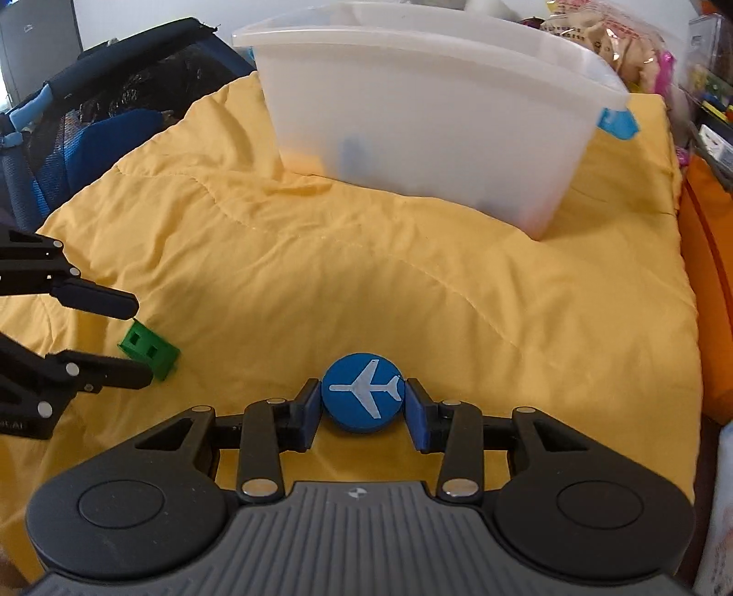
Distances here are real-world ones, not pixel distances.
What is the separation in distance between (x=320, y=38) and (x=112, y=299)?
0.195 meters

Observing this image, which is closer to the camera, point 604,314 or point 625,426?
point 625,426

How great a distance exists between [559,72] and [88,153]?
745 mm

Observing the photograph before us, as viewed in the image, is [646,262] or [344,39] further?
[646,262]

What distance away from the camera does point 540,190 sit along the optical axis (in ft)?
0.638

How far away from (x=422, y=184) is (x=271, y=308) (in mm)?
138

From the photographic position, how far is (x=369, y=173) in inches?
9.71

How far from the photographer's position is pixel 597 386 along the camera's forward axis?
0.515 ft

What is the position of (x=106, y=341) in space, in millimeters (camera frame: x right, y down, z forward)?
(-172, 21, 181)

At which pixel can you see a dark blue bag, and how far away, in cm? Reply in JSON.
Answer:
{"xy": [92, 138], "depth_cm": 45.0}

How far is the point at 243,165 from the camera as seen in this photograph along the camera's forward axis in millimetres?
287

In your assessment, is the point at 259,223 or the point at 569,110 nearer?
the point at 569,110

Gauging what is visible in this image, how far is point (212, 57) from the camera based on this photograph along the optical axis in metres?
0.569

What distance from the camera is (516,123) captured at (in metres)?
0.163

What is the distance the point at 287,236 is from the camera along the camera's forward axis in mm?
230

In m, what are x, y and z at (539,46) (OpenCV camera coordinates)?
(0.161, -0.240, 0.211)

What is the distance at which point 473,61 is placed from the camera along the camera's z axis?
0.133 metres

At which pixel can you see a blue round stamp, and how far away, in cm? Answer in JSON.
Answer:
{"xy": [362, 399], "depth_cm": 13.7}

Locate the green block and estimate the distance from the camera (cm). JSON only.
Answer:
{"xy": [149, 351], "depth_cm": 16.6}

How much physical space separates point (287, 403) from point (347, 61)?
193mm
